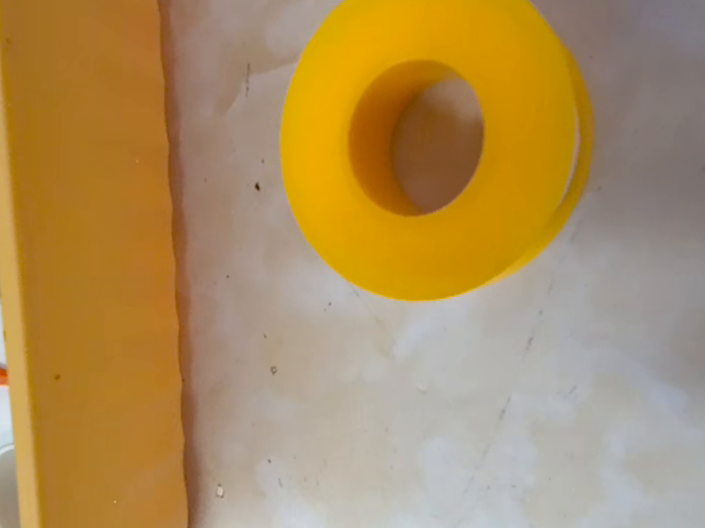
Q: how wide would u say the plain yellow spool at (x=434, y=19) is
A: 5.8 centimetres.
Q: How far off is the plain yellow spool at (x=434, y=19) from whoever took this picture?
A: 12.6 centimetres.
